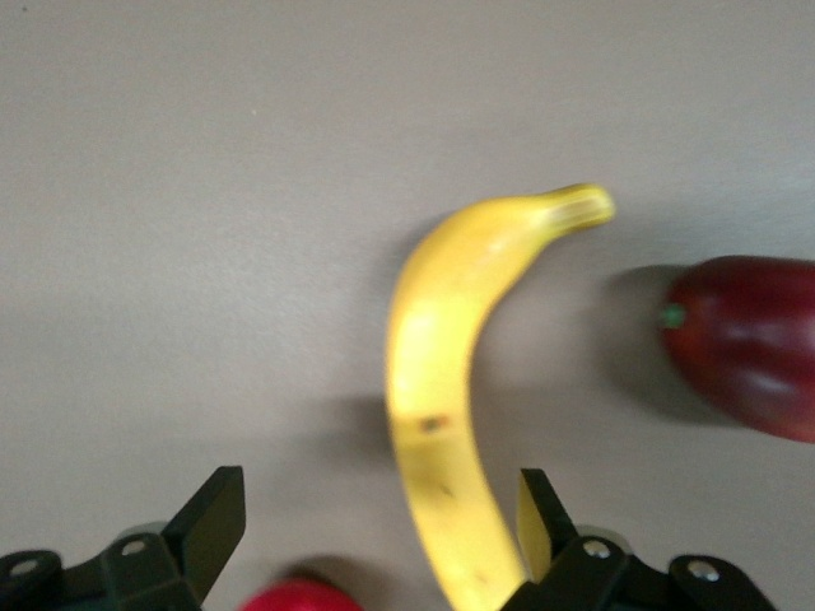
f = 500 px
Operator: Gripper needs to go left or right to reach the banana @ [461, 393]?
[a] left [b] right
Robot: b
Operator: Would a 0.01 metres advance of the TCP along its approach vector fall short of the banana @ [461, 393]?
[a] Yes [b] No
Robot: a
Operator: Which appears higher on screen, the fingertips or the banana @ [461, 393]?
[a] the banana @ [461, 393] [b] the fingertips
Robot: a
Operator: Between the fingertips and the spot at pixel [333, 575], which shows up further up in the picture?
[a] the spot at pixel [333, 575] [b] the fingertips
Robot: b
